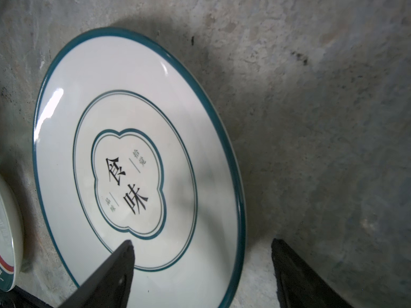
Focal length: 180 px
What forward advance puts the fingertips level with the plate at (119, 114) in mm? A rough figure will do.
Roughly 65 mm

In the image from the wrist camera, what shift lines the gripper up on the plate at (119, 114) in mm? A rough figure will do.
Left: 58 mm / up: 49 mm

